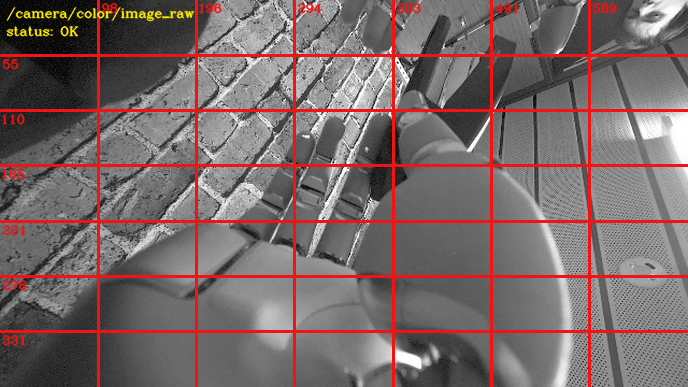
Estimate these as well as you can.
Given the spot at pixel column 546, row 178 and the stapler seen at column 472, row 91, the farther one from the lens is the spot at pixel column 546, row 178.
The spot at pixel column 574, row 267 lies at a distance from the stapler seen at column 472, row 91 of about 133 centimetres.
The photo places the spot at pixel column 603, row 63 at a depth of 148 centimetres.
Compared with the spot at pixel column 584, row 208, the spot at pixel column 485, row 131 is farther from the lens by 67 centimetres.
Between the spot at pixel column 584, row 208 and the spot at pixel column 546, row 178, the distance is 24 centimetres.
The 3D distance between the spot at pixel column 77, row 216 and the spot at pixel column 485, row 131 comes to 212 centimetres.
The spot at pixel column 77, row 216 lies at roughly 35 centimetres from the camera.
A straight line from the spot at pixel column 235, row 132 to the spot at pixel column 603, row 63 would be 216 centimetres long.
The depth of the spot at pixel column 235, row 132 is 52 centimetres.
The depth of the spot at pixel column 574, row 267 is 105 centimetres.
